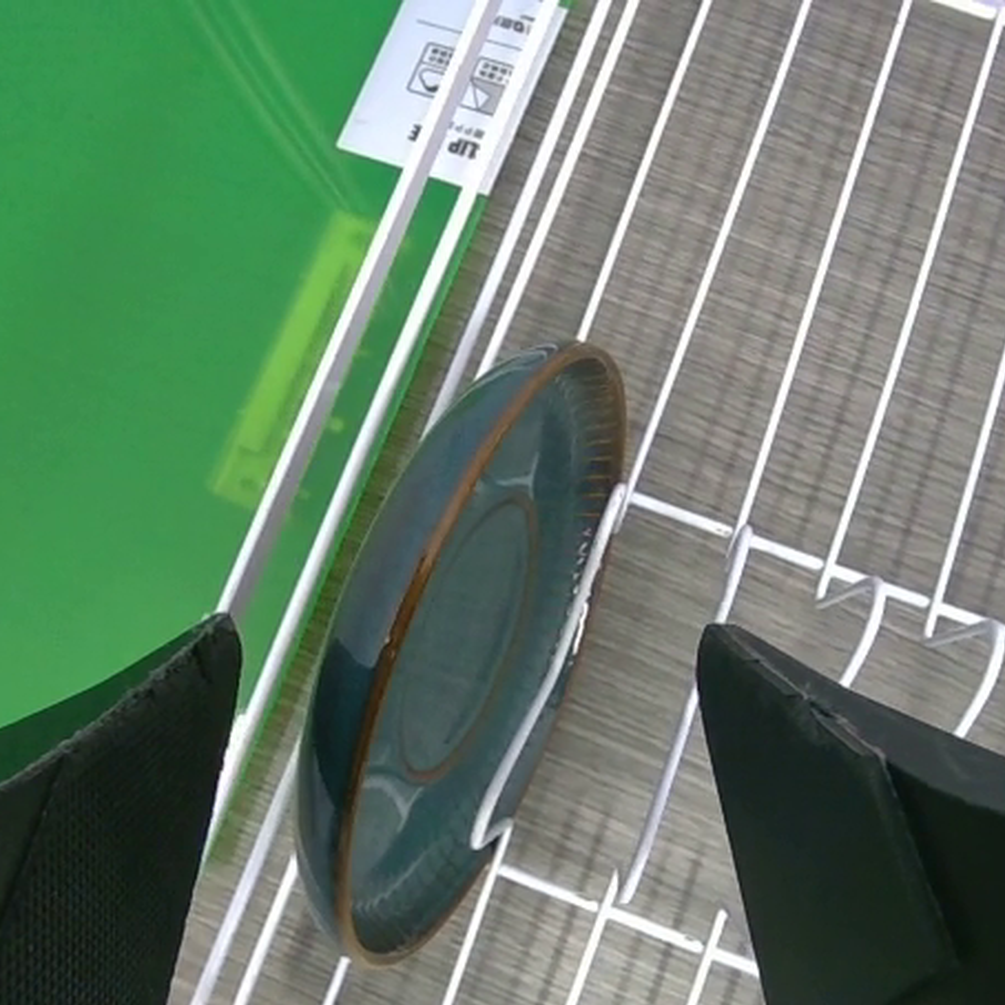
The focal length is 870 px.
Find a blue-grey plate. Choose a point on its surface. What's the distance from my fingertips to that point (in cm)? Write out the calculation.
Where the fingertips would meet: at (476, 642), depth ≈ 14.9 cm
Blue-grey plate: at (461, 587), depth ≈ 19.0 cm
Forward = object depth − fingertip depth = 19.0 − 14.9 = 4.1 cm
Right of the fingertips ≈ -0.4 cm
Down from the fingertips ≈ -0.7 cm
Distance = √(forward² + right² + down²) = √(4.1² + (-0.4)² + (-0.7)²) = 4.2 cm
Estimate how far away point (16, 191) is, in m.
0.278
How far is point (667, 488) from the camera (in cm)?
26.7
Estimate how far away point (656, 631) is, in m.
0.261
